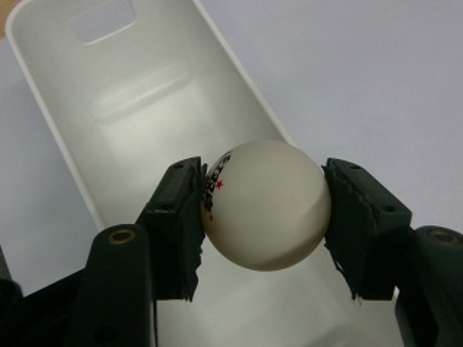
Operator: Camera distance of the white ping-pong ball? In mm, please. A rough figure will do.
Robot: Approx. 86 millimetres.
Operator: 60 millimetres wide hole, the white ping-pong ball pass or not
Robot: Yes.
